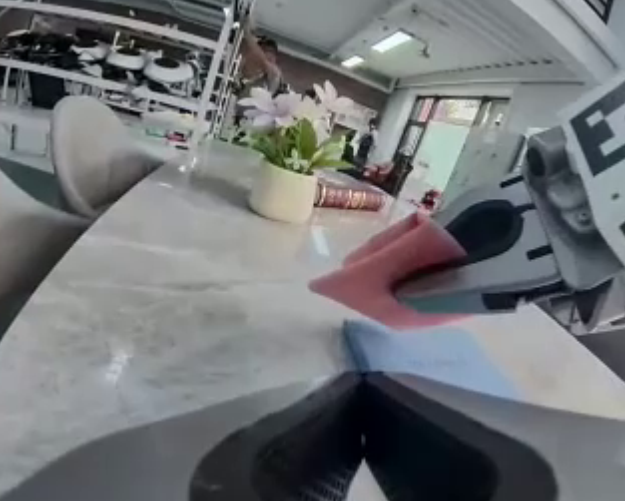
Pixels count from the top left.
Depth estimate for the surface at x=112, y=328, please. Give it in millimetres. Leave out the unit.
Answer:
188
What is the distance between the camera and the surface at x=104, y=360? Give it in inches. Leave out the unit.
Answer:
6.5
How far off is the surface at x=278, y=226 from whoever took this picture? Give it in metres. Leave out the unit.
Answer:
0.440
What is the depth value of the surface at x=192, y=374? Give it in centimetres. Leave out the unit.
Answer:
18.1
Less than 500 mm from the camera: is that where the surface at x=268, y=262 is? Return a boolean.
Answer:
True
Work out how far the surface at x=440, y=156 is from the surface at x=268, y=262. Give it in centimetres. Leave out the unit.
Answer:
468.3
